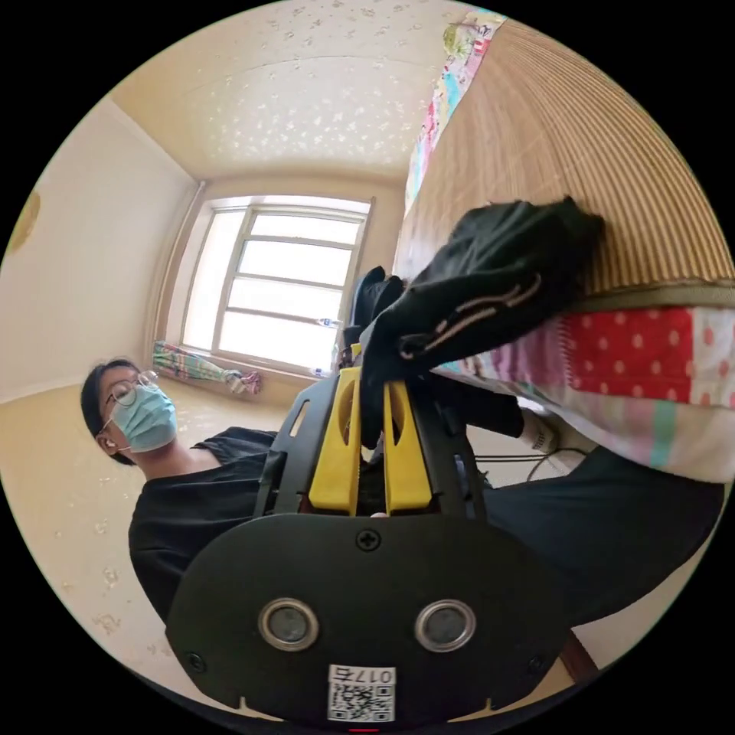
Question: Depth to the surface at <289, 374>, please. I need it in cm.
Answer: roughly 227.1 cm

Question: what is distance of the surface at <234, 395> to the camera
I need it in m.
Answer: roughly 2.167 m

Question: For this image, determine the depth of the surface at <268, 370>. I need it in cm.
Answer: roughly 222.1 cm

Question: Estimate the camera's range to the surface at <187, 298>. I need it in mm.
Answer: roughly 2256 mm

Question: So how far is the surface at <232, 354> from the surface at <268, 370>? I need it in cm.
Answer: roughly 59.7 cm

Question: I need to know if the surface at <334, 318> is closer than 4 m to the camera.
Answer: yes

